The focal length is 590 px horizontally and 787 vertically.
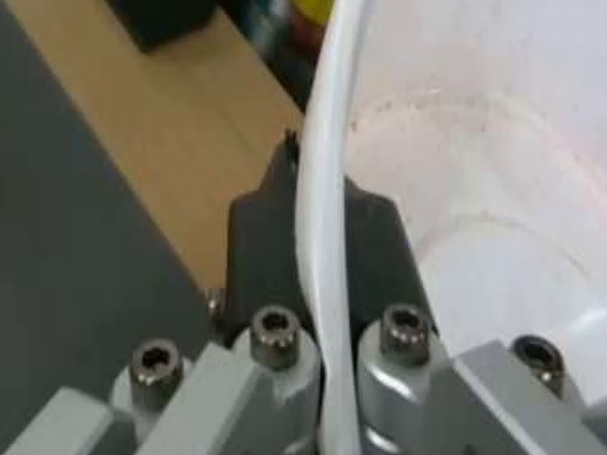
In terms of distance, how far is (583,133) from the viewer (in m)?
0.223

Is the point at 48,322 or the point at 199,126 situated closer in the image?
the point at 48,322

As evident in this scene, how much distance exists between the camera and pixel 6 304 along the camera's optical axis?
45.7 cm

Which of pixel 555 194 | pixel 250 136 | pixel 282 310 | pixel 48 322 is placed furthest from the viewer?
pixel 250 136

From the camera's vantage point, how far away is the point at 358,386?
102 mm

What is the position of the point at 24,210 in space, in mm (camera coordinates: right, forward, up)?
(-244, 497, 11)

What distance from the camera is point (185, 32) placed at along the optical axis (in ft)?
2.305

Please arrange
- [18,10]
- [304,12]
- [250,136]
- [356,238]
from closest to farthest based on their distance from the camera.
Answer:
[356,238] → [18,10] → [250,136] → [304,12]

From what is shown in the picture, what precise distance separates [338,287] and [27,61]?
556mm

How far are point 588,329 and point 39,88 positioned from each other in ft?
1.690

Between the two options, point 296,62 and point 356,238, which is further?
point 296,62

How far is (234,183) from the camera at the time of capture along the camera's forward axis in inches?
25.65

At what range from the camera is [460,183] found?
0.688ft

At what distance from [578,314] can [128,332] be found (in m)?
0.383

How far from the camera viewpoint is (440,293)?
19.5cm

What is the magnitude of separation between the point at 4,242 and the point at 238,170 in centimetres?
26.4

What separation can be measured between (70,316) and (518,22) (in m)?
0.400

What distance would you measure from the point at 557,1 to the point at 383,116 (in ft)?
0.215

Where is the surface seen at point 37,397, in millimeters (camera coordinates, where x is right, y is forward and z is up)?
(-204, 441, -97)

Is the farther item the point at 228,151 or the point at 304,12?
the point at 304,12

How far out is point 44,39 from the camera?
1.944 feet

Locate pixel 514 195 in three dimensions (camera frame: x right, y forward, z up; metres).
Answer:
(0.074, 0.217, 0.009)

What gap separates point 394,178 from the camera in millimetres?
195
